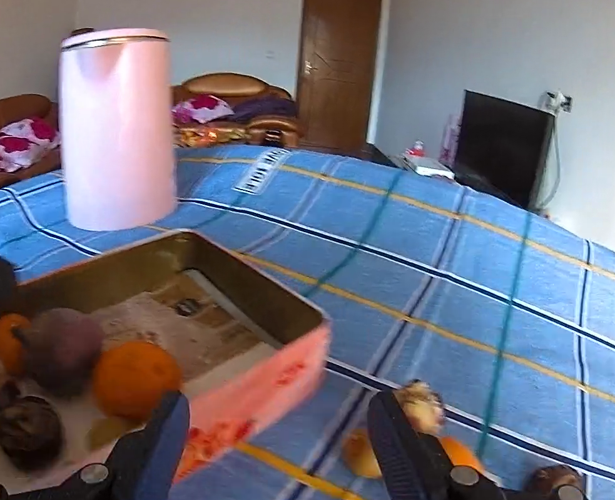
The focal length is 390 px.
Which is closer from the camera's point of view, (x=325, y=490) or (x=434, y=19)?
(x=325, y=490)

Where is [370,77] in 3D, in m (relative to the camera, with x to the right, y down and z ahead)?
(0.752, -2.027, 4.159)

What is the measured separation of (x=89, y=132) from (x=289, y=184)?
0.758 feet

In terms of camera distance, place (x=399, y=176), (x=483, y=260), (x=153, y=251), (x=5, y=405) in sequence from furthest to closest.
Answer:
(x=399, y=176), (x=483, y=260), (x=153, y=251), (x=5, y=405)

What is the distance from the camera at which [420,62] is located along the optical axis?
3006 millimetres

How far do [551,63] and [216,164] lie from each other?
5.701ft

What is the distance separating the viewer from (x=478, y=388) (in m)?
0.222

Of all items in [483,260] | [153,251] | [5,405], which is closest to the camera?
[5,405]

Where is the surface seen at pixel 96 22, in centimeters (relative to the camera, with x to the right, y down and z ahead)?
(-229.9, -271.3, 334.5)

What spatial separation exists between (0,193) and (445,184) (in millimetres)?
544

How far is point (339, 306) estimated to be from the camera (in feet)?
0.950

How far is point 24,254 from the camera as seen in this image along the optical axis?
31.1 cm

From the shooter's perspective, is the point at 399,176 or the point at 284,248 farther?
the point at 399,176

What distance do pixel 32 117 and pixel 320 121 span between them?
10.041 ft

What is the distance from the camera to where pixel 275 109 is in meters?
3.481

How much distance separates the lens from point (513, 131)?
4.924ft

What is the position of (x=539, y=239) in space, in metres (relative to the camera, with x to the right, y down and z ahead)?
(0.244, -0.018, 0.353)

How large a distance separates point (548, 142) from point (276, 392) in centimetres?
157.0

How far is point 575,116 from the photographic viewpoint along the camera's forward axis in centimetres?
127.4

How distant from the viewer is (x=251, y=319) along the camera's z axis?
0.851 feet

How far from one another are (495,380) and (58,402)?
278 mm

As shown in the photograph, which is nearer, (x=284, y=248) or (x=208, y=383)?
(x=208, y=383)

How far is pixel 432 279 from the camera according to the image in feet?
1.108
